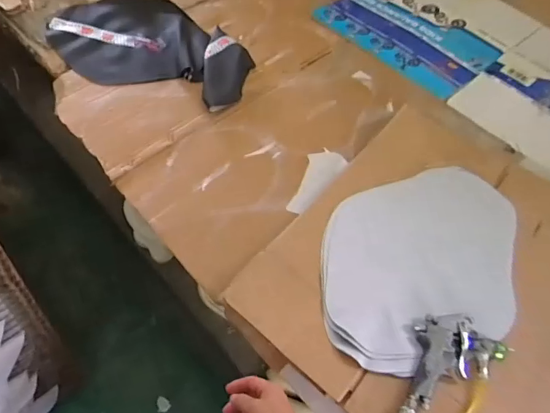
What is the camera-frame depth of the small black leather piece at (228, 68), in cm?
107.6
